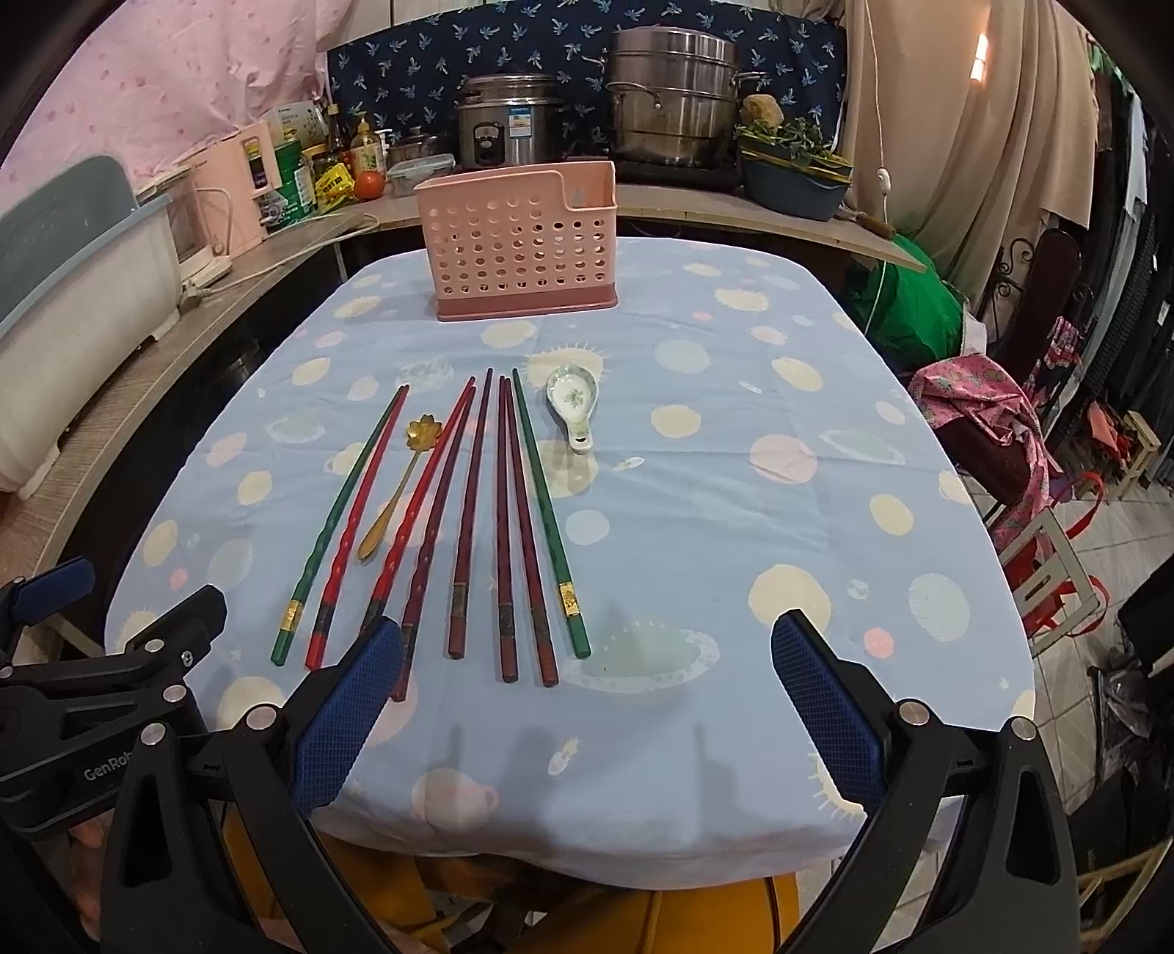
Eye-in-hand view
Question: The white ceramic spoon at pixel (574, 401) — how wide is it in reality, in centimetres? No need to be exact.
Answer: 3 centimetres

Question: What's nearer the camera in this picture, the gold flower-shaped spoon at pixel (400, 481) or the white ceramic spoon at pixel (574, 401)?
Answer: The gold flower-shaped spoon

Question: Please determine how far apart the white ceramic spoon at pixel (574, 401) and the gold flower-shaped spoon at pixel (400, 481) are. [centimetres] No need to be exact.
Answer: 14 centimetres

